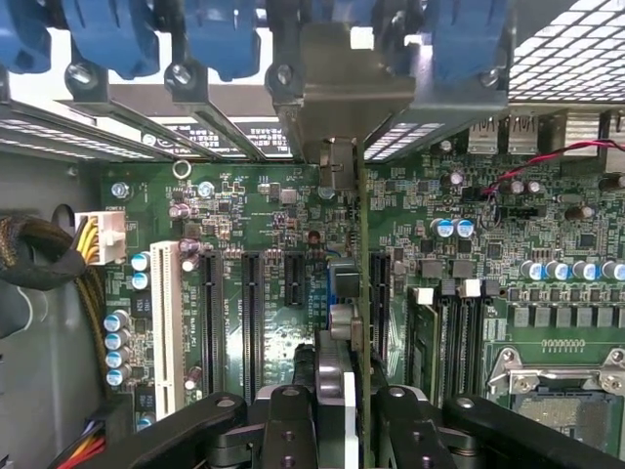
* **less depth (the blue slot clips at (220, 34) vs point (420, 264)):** the blue slot clips at (220, 34)
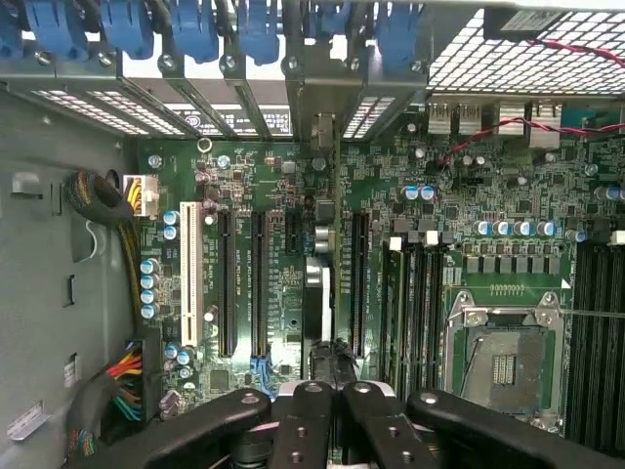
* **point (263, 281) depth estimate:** 0.238 m
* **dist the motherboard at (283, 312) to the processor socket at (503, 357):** 0.143 m
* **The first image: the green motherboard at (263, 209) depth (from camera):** 0.187 m
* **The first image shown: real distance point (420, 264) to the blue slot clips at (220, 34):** 0.148 m
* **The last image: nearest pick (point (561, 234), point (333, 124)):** point (333, 124)
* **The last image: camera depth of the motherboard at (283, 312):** 0.240 m
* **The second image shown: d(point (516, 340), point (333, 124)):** 0.180 m
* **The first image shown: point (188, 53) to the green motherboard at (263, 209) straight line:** 0.115 m
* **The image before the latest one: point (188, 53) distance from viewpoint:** 0.074 m
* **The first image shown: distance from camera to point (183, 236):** 0.187 m
